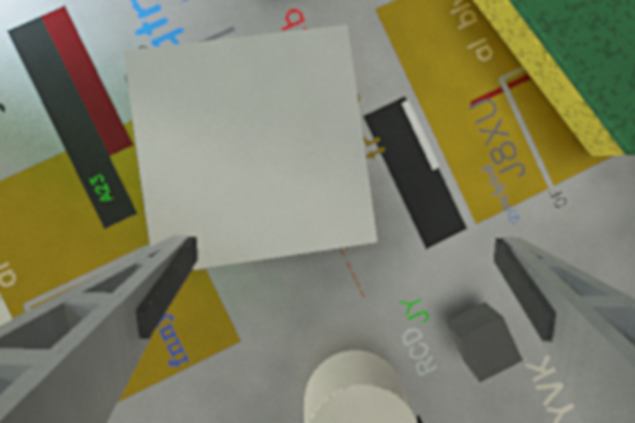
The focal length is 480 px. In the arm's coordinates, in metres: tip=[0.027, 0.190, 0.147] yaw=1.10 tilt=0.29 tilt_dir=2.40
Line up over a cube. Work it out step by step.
Cube: at (483, 341)
Where the gripper would land: (332, 215)
Gap right in the picture ≈ 0.062 m
Gap up in the picture ≈ -0.051 m
Picture right, in the arm's axes = (cos(yaw), sin(yaw)) = (cos(1.10), sin(1.10)) = (0.454, 0.891)
Picture up, in the arm's axes = (-sin(yaw), cos(yaw)) = (-0.891, 0.454)
Move = gap right × picture right + gap up × picture up = 0.062 × (0.454, 0.891) + (-0.051) × (-0.891, 0.454) = (0.074, 0.032) m
Goal = tip + move = (0.027, 0.190) + (0.074, 0.032) = (0.101, 0.222) m
Distance to move = √(0.074² + 0.032²) = 0.081 m
Lined up to begin with (within 0.02 m)? 0.081 ≥ 0.02, so no
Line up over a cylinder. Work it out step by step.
Cylinder: at (359, 411)
Where the gripper would land: (332, 215)
Gap right in the picture ≈ 0.009 m
Gap up in the picture ≈ -0.071 m
Picture right, in the arm's axes = (cos(yaw), sin(yaw)) = (cos(1.10), sin(1.10)) = (0.454, 0.891)
Picture up, in the arm's axes = (-sin(yaw), cos(yaw)) = (-0.891, 0.454)
Move = gap right × picture right + gap up × picture up = 0.009 × (0.454, 0.891) + (-0.071) × (-0.891, 0.454) = (0.067, -0.024) m
Goal = tip + move = (0.027, 0.190) + (0.067, -0.024) = (0.094, 0.166) m
Distance to move = √(0.067² + (-0.024)²) = 0.071 m
Lined up to begin with (within 0.02 m)? 0.071 ≥ 0.02, so no
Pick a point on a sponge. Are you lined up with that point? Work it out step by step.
Sponge: at (607, 21)
Where the gripper would land: (332, 215)
Gap right in the picture ≈ 0.108 m
Gap up in the picture ≈ 0.079 m
Picture right, in the arm's axes = (cos(yaw), sin(yaw)) = (cos(1.10), sin(1.10)) = (0.454, 0.891)
Picture up, in the arm's axes = (-sin(yaw), cos(yaw)) = (-0.891, 0.454)
Move = gap right × picture right + gap up × picture up = 0.108 × (0.454, 0.891) + 0.079 × (-0.891, 0.454) = (-0.021, 0.132) m
Goal = tip + move = (0.027, 0.190) + (-0.021, 0.132) = (0.006, 0.322) m
Distance to move = √((-0.021)² + 0.132²) = 0.134 m
Lined up (within 0.02 m)? 0.134 ≥ 0.02, so no
